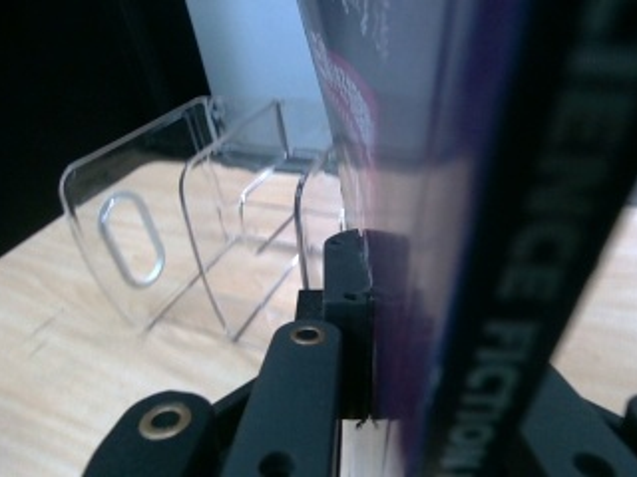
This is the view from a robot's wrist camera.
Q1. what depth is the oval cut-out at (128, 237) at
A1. 33.6 cm

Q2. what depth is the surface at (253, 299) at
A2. 36.6 cm

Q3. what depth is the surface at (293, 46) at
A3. 154.1 cm

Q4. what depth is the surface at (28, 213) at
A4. 142.4 cm

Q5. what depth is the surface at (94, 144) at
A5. 152.5 cm

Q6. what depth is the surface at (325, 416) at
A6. 5.7 cm

